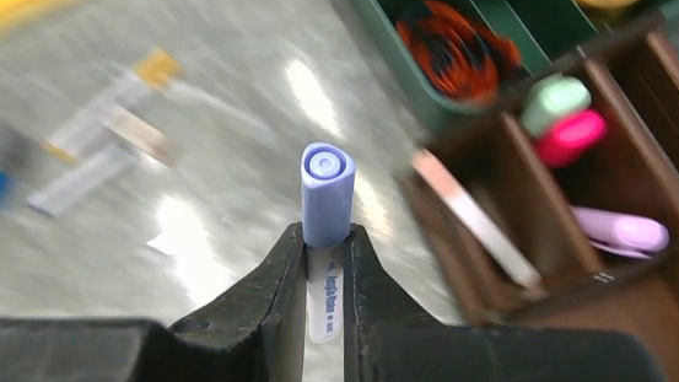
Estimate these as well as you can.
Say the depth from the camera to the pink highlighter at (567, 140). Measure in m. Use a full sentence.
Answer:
The estimated depth of the pink highlighter at (567, 140) from the camera is 0.244 m.
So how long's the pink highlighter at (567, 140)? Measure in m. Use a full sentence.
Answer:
The physical length of the pink highlighter at (567, 140) comes to roughly 0.038 m.
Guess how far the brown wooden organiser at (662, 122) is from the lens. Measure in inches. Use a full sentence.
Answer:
The brown wooden organiser at (662, 122) has a depth from the camera of 9.8 in.
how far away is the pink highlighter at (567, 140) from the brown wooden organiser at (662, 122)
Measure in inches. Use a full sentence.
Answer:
A string stretched from the brown wooden organiser at (662, 122) to the pink highlighter at (567, 140) would measure 2.1 in.
